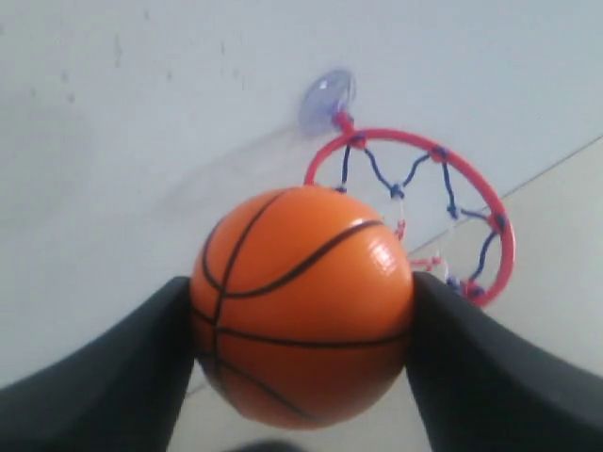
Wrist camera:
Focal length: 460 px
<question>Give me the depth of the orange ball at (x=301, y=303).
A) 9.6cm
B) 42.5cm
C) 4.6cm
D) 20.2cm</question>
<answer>A</answer>
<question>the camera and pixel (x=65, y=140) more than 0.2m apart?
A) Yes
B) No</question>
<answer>B</answer>
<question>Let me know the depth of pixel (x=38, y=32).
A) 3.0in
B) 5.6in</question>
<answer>B</answer>
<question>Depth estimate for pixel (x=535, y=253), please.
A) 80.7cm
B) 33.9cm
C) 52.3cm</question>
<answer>C</answer>
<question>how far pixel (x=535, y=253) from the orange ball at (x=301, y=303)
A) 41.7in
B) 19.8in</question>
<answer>B</answer>
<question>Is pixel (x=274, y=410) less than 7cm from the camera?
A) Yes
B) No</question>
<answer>B</answer>
